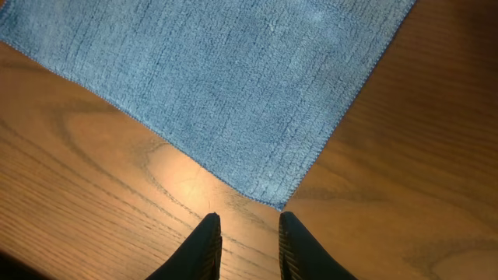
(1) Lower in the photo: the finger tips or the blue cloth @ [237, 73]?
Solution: the finger tips
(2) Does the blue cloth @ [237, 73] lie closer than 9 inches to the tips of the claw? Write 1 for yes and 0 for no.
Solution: 1
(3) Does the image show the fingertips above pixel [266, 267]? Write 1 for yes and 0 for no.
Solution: 1
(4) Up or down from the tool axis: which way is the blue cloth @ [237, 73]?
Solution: up
